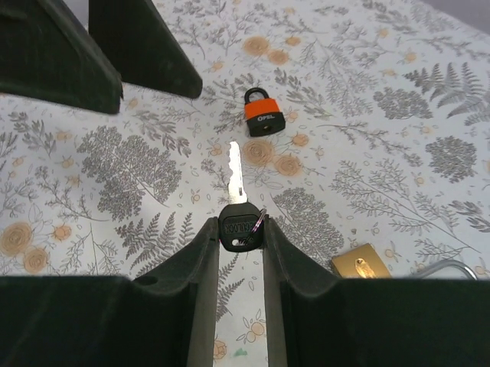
nearest pick (the padlock, the small metal key) = the small metal key
Distance (the padlock seen at (264,116), the small metal key seen at (240,219)) = 24.5 cm
the padlock real width = 4.1 cm
